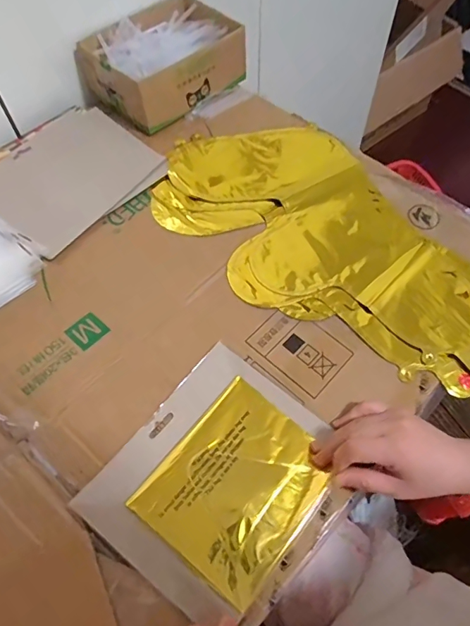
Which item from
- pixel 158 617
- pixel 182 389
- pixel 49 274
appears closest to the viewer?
pixel 158 617

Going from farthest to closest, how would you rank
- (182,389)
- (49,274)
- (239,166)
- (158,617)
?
(239,166) > (49,274) > (182,389) > (158,617)

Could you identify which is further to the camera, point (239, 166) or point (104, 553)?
point (239, 166)

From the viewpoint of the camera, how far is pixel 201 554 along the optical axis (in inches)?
13.76

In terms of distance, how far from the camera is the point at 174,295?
47.5 centimetres

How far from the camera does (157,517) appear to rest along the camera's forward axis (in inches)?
14.21

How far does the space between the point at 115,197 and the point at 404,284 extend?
0.35 meters

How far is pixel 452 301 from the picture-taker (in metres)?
0.47

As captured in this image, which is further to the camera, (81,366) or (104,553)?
(81,366)

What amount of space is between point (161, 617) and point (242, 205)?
0.42 metres

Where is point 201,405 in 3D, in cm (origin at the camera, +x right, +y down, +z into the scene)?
(-3.0, 8.8, 41.5)

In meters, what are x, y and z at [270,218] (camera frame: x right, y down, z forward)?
(0.043, -0.108, 0.530)

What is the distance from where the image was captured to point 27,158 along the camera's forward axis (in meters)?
0.58

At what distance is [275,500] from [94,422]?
0.18 m

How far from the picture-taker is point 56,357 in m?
0.44

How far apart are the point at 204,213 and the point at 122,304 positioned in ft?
0.50

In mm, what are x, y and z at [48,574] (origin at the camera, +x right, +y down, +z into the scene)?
(-144, 204, 343)

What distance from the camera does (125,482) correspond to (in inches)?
14.82

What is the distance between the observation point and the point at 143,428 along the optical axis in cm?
40.1

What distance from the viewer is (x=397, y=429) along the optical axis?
1.137 feet

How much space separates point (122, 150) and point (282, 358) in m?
0.34

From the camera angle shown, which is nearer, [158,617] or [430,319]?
[158,617]

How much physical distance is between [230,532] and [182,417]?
109mm
